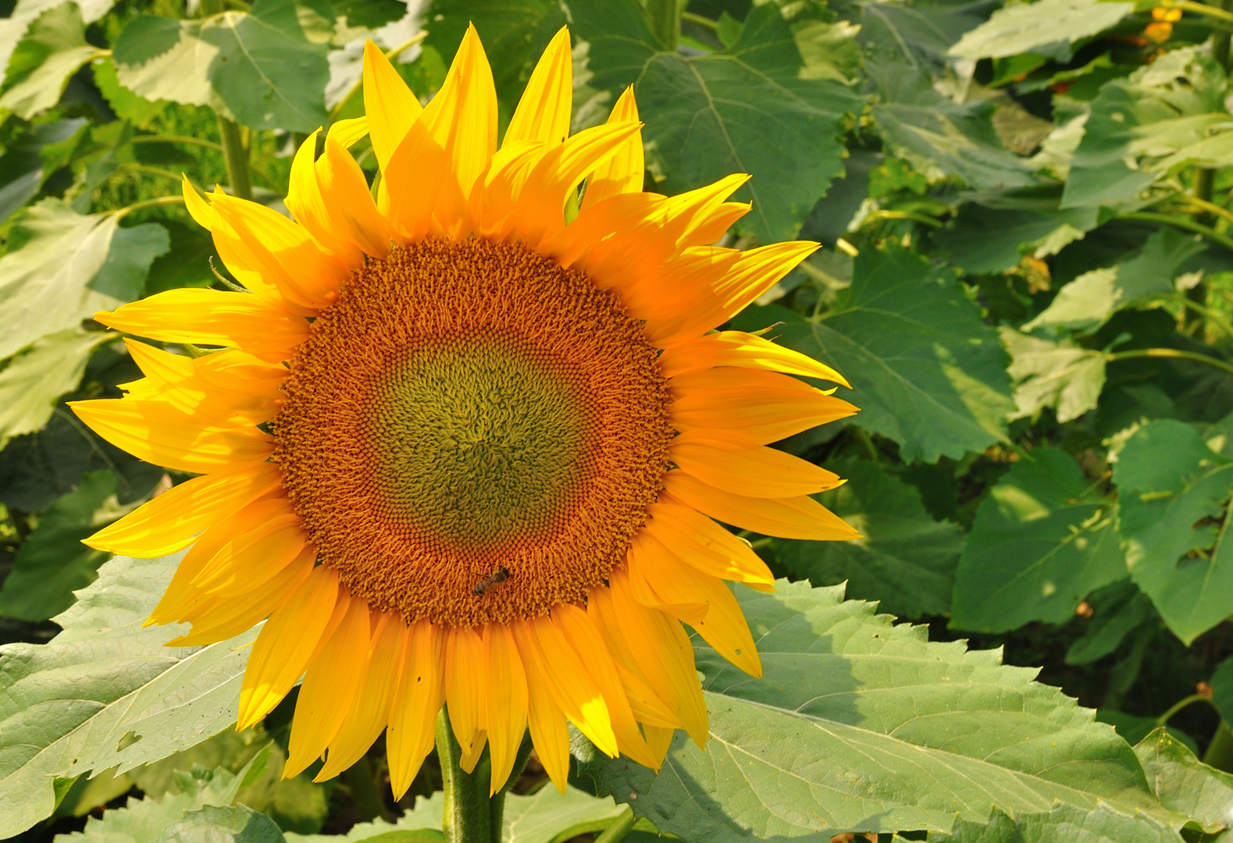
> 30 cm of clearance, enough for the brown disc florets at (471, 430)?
Yes.
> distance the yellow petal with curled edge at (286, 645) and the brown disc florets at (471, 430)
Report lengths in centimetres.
About 9.0 cm.
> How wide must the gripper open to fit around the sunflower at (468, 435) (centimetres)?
About 24.8 cm.
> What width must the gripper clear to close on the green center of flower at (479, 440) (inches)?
About 2.7 in.
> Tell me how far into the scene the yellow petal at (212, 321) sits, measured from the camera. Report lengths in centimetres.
About 42.9 cm.
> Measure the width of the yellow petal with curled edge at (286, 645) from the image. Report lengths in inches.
About 0.7 in.
